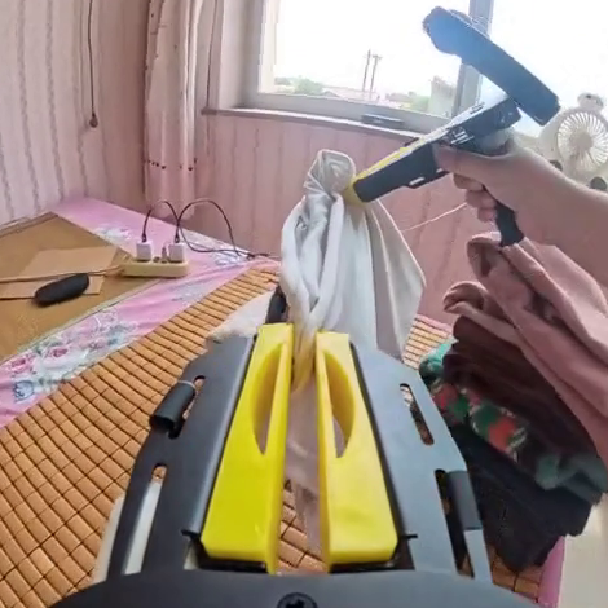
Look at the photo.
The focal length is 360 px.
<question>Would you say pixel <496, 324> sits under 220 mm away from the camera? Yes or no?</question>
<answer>No</answer>
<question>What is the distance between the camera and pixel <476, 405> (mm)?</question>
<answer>420 mm</answer>
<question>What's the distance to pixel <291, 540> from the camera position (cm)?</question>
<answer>41.5 cm</answer>
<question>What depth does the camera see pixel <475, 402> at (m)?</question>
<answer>0.423 m</answer>
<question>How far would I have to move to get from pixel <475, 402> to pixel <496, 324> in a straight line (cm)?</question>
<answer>10.8 cm</answer>
